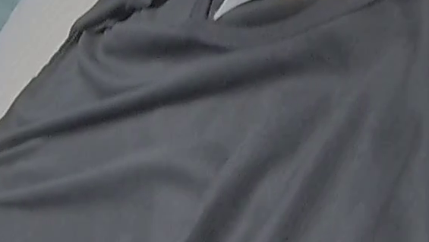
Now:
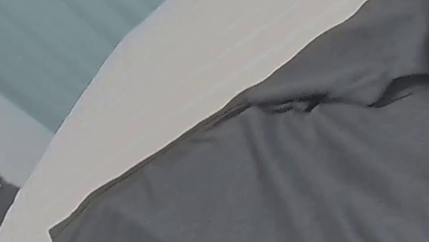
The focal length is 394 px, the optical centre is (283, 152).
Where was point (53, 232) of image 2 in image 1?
out of view
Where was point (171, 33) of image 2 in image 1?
out of view
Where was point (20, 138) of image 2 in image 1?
out of view
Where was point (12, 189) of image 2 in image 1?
out of view
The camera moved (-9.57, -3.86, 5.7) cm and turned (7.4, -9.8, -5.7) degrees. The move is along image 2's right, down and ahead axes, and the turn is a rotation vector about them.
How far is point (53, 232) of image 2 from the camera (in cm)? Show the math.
In image 1: out of view, so can't triangulate
Depth by eye ≈ 52.5 cm
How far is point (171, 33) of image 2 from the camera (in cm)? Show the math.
In image 1: out of view, so can't triangulate
Depth by eye ≈ 84.8 cm
